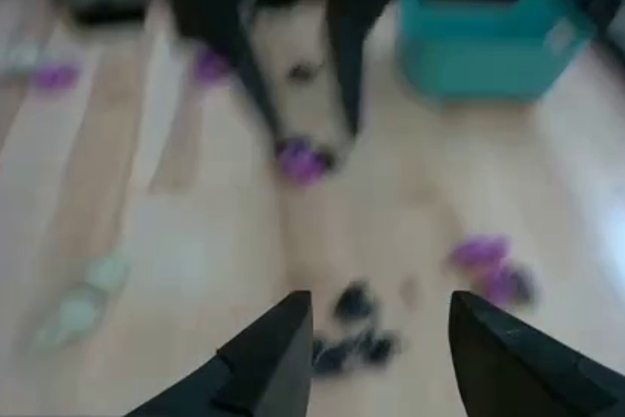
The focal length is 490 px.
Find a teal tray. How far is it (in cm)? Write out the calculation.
Pixel: (485, 50)
Edge pixels: (399, 42), (588, 42)
Size in the image = 588 - 399 = 189 px
True size ≈ 15.4 cm
Distance from the camera = focal length · true size / size in the image = 490 · 15.4 / 189 = 39.9 cm
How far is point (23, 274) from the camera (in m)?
0.27
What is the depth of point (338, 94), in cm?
20.4
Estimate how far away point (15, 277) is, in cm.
27.0
